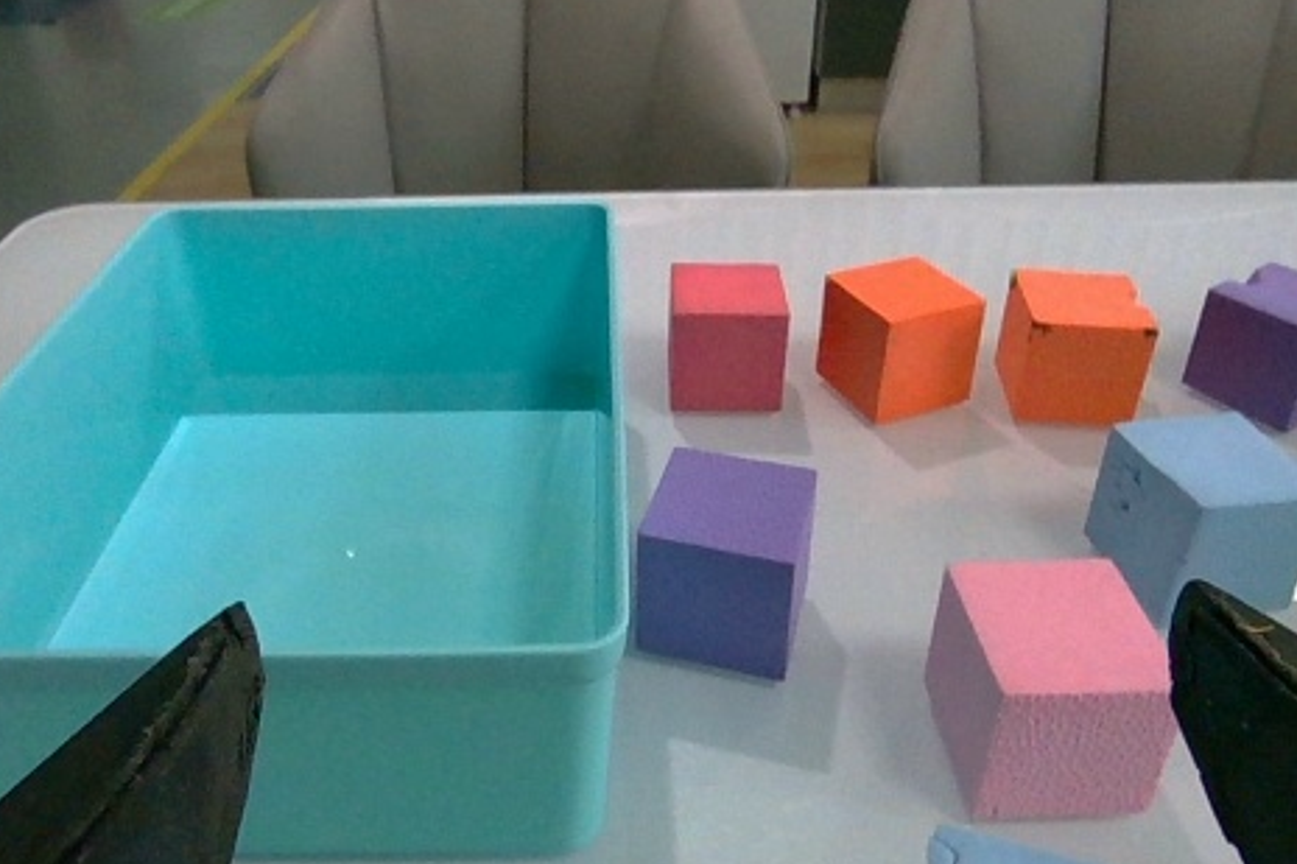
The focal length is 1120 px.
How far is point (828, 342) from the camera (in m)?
0.60
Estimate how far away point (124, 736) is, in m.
0.08
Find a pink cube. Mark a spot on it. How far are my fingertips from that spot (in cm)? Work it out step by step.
Where the fingertips would meet: pixel (681, 596), depth ≈ 10.2 cm
Pink cube: pixel (1052, 683), depth ≈ 34.0 cm
Forward = object depth - fingertip depth = 34.0 - 10.2 = 23.8 cm
Right of the fingertips ≈ 13.5 cm
Down from the fingertips ≈ 7.7 cm
Distance = √(forward² + right² + down²) = √(23.8² + 13.5² + 7.7²) = 28.4 cm
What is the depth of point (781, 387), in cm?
57.9
